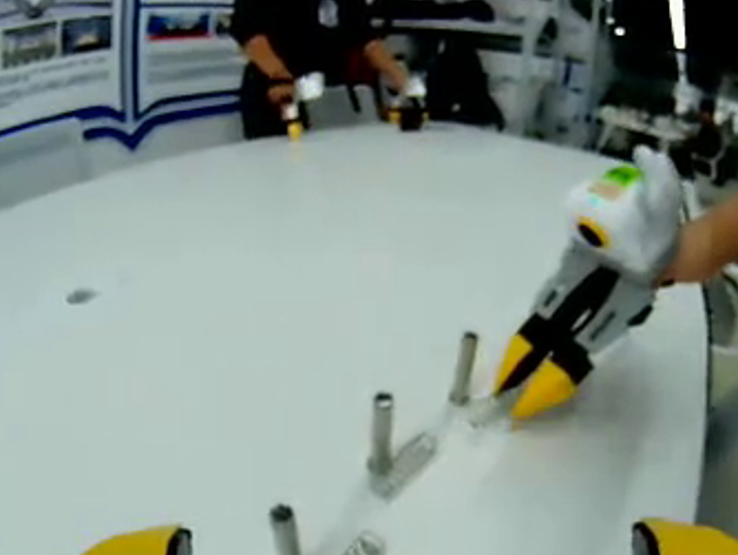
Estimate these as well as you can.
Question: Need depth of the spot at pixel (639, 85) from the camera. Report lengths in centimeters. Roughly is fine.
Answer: 362 cm.

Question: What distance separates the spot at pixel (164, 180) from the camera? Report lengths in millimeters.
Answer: 901 mm.

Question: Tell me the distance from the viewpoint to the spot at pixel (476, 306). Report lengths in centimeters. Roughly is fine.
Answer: 48 cm.

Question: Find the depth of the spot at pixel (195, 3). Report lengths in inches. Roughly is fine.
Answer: 82 in.

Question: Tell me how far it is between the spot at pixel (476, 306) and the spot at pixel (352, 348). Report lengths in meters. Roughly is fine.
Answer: 0.15 m.

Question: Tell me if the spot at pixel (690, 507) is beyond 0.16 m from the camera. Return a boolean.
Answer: True

